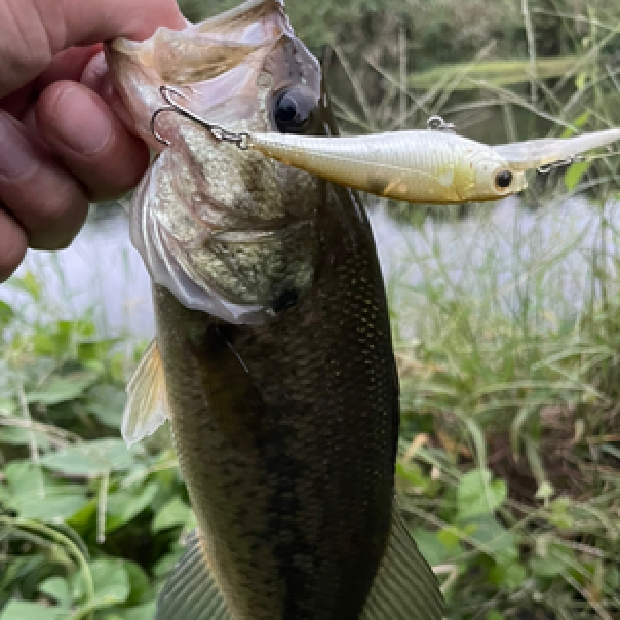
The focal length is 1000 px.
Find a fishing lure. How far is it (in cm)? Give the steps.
Position in the image: (407, 157)
Edge pixels: (152, 132), (616, 140)
Span in pixels = sqrt((616 - 152)**2 + (140 - 132)**2) = 464 px
Actual span ~ 12.3 cm
Distance from the camera = focal length * actual span / span in pixels = 1000 * 12.3 / 464 = 26.5 cm
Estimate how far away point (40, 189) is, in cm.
42.5
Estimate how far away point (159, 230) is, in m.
0.350
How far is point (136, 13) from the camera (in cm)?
39.1
